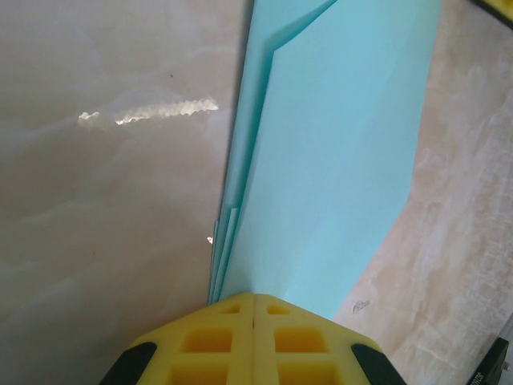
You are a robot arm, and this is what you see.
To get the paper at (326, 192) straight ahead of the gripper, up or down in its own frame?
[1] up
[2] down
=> 1
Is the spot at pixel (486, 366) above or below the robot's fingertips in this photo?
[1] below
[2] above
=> 1
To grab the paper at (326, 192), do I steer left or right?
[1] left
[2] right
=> 2
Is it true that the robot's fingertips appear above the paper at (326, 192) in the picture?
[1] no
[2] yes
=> 1
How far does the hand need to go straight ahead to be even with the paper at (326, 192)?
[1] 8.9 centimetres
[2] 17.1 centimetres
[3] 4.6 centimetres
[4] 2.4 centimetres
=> 4
